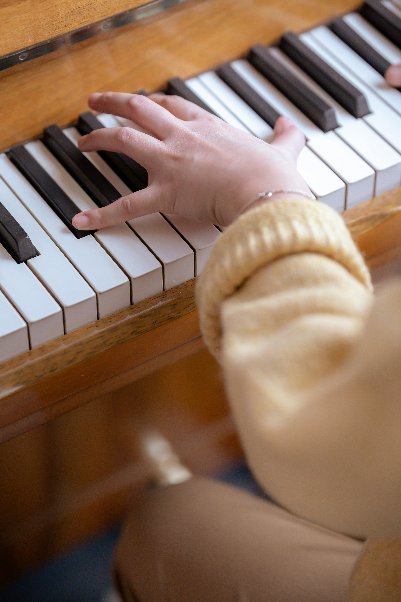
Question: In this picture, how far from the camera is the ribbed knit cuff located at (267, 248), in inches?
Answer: 17.7

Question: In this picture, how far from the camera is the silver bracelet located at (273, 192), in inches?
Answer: 20.8

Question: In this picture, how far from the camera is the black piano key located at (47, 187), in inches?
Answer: 23.5

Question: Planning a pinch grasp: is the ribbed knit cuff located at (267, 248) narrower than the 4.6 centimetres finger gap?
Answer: No

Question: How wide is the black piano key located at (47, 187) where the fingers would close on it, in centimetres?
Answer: 1.3

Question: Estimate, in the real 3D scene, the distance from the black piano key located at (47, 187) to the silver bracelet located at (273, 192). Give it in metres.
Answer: 0.163

